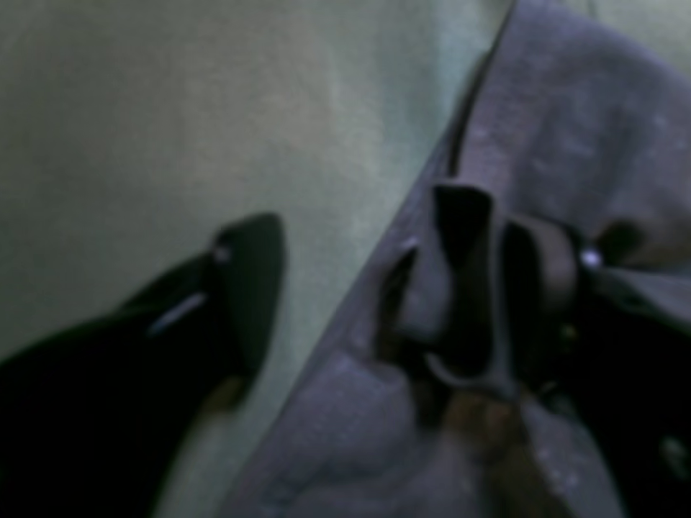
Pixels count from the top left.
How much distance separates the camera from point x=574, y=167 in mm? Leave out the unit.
114
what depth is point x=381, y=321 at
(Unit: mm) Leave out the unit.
105
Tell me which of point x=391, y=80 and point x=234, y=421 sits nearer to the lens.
point x=234, y=421
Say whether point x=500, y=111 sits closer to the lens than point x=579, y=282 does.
no
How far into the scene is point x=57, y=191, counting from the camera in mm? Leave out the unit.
129
